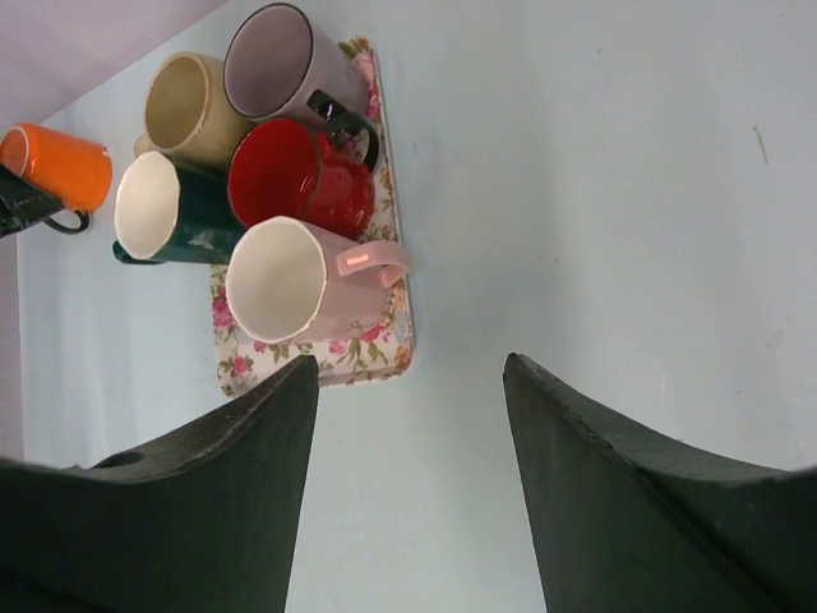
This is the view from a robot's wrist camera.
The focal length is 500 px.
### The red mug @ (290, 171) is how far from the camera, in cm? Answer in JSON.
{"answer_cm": 42.6}

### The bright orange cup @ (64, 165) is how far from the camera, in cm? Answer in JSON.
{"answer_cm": 55.8}

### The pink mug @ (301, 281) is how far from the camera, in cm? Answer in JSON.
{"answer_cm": 38.4}

